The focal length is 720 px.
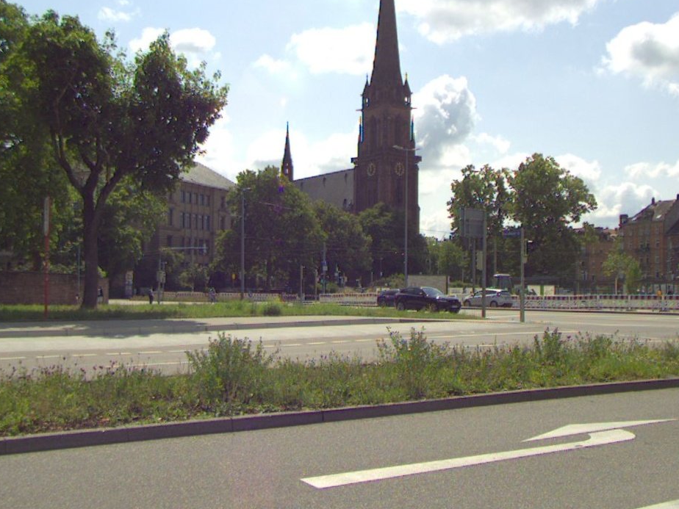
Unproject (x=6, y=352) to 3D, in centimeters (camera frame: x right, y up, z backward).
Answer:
(-636, -178, -1324)

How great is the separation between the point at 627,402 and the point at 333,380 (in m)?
3.42

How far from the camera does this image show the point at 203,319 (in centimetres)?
2083

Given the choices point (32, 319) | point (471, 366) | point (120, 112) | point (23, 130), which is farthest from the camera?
point (23, 130)

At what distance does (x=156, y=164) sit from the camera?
27195 mm

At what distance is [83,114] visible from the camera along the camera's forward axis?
87.8 feet

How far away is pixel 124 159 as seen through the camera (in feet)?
86.7

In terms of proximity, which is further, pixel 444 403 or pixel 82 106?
pixel 82 106

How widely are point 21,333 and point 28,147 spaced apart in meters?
23.3

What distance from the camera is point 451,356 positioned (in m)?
10.5

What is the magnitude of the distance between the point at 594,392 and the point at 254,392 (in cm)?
430

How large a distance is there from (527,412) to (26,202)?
41.5m

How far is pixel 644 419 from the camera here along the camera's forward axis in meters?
7.69

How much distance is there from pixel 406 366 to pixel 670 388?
3.66 m

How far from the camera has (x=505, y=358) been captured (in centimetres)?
1050

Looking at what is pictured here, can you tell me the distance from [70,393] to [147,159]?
2094cm

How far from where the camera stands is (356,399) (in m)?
7.59

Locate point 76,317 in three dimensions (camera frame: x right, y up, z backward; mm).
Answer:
(-7572, -1738, -20215)

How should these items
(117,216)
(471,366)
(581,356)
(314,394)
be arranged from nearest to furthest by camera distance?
(314,394), (471,366), (581,356), (117,216)

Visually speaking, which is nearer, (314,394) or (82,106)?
(314,394)

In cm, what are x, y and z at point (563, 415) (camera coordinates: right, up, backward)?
(230, -160, -767)

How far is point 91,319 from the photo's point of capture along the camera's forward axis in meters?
19.6

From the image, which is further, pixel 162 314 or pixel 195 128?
pixel 195 128
